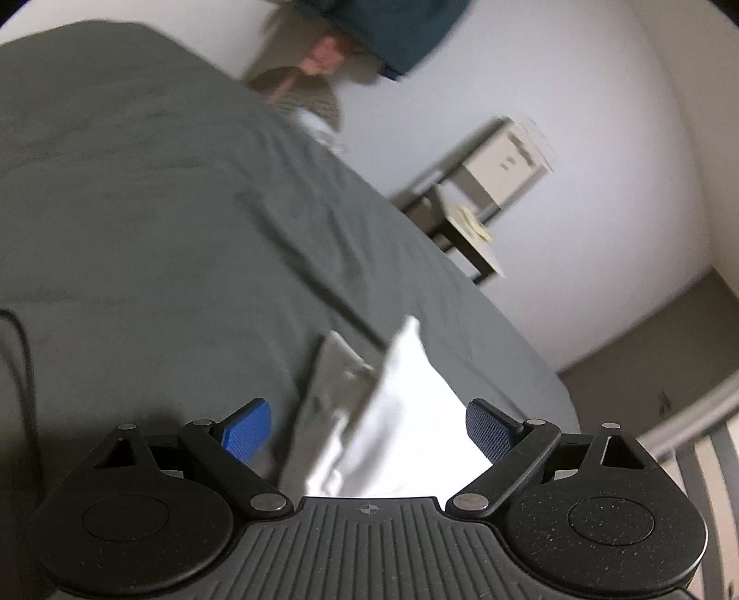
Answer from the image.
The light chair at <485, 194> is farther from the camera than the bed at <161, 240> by 4.4ft.
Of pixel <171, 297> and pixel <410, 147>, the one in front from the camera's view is pixel <171, 297>.
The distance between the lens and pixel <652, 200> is 4.9ft.
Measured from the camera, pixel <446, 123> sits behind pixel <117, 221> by 4.0ft.
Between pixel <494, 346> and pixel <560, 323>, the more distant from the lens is pixel <560, 323>.
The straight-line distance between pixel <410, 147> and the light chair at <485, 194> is 1.4ft.
